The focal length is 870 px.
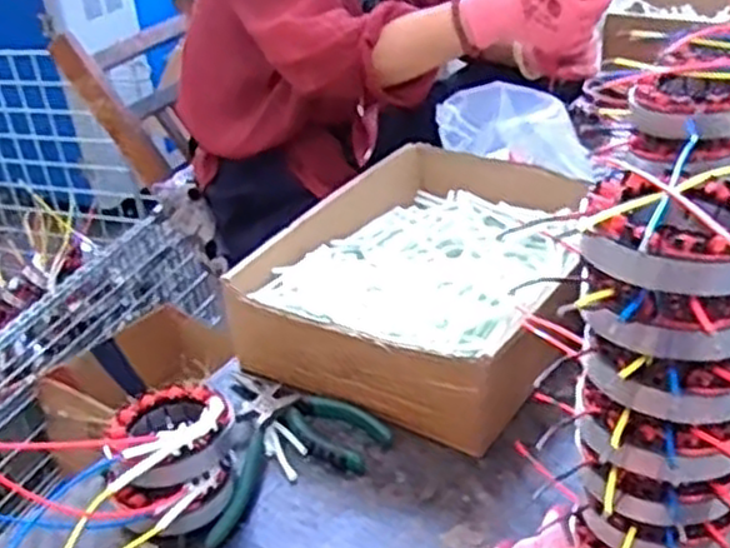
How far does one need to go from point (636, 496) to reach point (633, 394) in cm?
5.8

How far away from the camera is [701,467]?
0.418m

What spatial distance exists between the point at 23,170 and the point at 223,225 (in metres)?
0.574

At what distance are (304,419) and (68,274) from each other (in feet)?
2.764

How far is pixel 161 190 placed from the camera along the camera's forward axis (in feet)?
4.108

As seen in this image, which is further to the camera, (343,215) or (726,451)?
(343,215)

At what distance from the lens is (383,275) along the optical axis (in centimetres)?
71.8

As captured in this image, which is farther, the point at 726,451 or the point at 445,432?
the point at 445,432

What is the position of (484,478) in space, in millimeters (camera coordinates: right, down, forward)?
(85, 146, 611)

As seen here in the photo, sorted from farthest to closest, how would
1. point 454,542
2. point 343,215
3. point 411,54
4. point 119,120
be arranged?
point 119,120, point 411,54, point 343,215, point 454,542

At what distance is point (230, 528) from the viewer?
1.904 feet

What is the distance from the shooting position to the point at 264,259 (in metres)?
0.737

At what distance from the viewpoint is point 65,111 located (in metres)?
1.556

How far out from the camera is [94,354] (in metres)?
1.259

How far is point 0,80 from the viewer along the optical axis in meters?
1.507

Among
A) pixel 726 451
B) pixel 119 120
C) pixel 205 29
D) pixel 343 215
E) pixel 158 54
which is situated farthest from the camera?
pixel 158 54

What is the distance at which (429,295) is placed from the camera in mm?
698

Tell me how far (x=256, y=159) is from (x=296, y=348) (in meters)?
0.567

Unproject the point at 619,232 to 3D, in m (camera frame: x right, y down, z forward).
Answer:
(0.112, -0.018, 0.383)

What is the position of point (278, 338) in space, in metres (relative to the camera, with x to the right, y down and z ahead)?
(-0.070, 0.053, 0.702)

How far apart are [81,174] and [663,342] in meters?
1.424

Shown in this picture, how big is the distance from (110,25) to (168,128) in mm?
759
